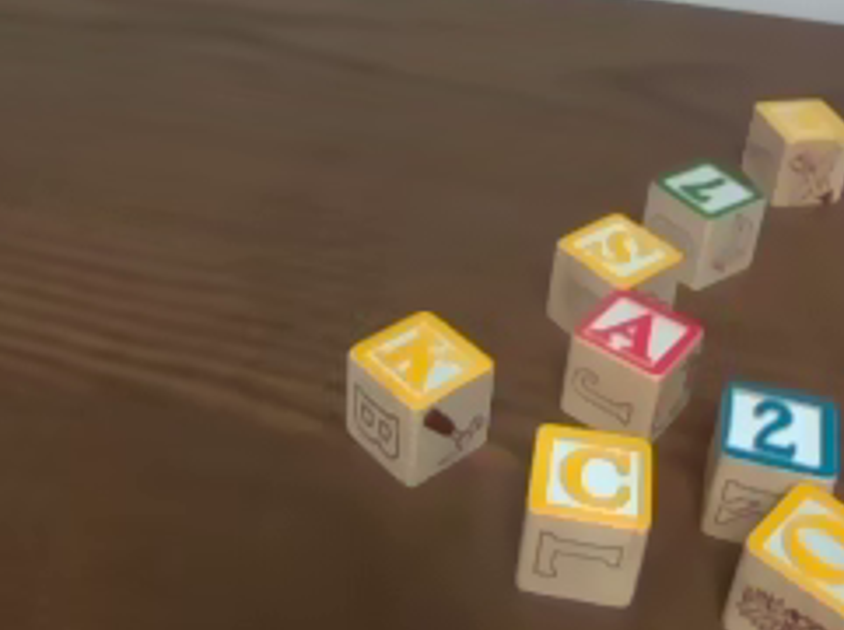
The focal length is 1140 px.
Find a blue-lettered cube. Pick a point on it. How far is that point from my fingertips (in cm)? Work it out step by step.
Where the fingertips would meet: at (402, 561), depth ≈ 9.5 cm
Blue-lettered cube: at (775, 442), depth ≈ 29.2 cm
Forward = object depth - fingertip depth = 29.2 - 9.5 = 19.7 cm
Right of the fingertips ≈ 9.4 cm
Down from the fingertips ≈ 3.9 cm
Total distance = sqrt(forward^2 + right^2 + down^2) = sqrt(19.7^2 + 9.4^2 + 3.9^2) = 22.2 cm
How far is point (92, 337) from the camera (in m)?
0.359
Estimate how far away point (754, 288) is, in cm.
39.7
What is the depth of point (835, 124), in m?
0.438
